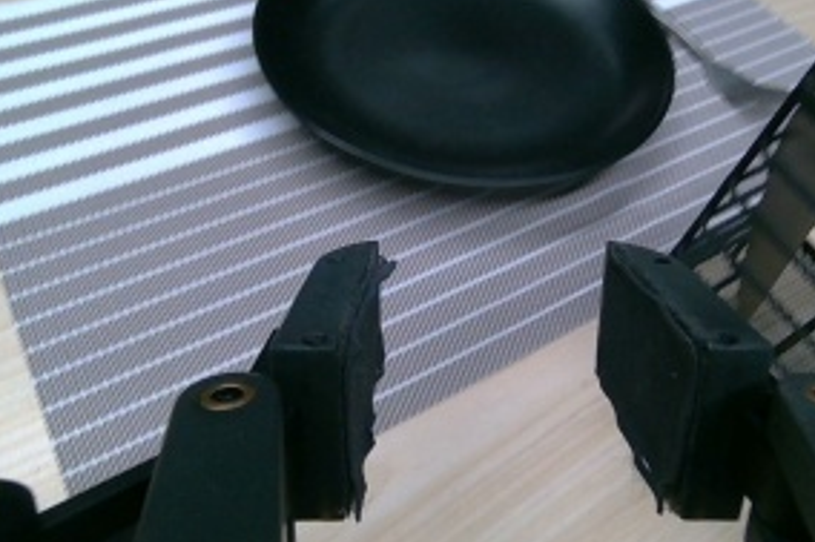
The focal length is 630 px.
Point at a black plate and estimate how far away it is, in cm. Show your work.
Pixel: (466, 55)
Endpoints: (256, 54), (670, 54)
Span in the image = 670 − 256 = 414 px
Physical span ≈ 20.4 cm
Depth = focal length × physical span ÷ span in the image = 630 × 20.4 ÷ 414 = 31.0 cm
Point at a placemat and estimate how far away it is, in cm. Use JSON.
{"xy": [165, 199], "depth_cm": 26.8}
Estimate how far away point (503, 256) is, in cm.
26.9
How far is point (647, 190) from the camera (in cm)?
29.9
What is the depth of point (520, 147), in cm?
29.4
